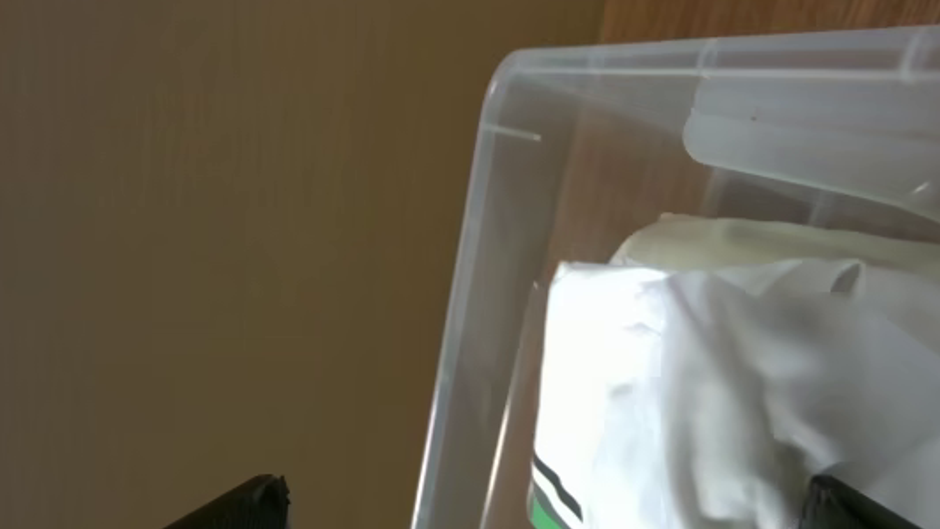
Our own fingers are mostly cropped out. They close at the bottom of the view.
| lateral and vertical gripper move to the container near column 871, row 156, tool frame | right 10 cm, up 4 cm |
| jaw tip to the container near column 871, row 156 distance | 14 cm |
